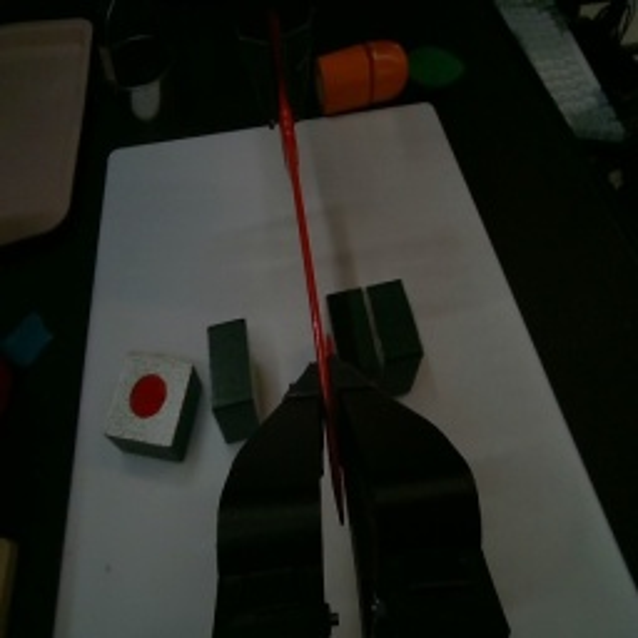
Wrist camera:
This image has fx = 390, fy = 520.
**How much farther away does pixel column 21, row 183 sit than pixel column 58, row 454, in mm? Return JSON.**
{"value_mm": 89}

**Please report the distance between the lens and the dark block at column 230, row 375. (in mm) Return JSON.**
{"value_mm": 186}

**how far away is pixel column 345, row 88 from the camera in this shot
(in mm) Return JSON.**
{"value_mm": 316}

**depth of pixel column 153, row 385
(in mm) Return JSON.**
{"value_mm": 196}

